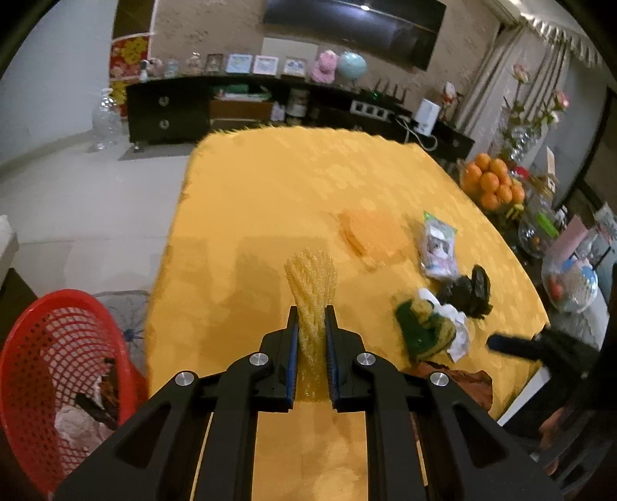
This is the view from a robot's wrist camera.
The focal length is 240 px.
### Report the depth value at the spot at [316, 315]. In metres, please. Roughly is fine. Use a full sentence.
Judging by eye, the spot at [316, 315] is 0.11 meters from the camera.

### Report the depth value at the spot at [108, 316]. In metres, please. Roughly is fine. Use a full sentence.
Judging by eye, the spot at [108, 316] is 0.14 meters from the camera.

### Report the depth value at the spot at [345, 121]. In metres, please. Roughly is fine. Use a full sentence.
Judging by eye, the spot at [345, 121] is 1.19 meters from the camera.

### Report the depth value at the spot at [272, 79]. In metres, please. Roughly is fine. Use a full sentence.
Judging by eye, the spot at [272, 79] is 0.98 meters from the camera.

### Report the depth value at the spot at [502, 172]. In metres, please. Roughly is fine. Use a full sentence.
Judging by eye, the spot at [502, 172] is 0.40 meters from the camera.

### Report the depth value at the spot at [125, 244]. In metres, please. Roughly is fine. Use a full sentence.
Judging by eye, the spot at [125, 244] is 0.65 meters from the camera.

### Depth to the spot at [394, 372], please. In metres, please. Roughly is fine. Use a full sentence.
The camera is separated from the spot at [394, 372] by 0.07 meters.

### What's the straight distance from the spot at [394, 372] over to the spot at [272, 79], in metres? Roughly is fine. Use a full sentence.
Taking depth into account, the spot at [394, 372] and the spot at [272, 79] are 1.34 meters apart.

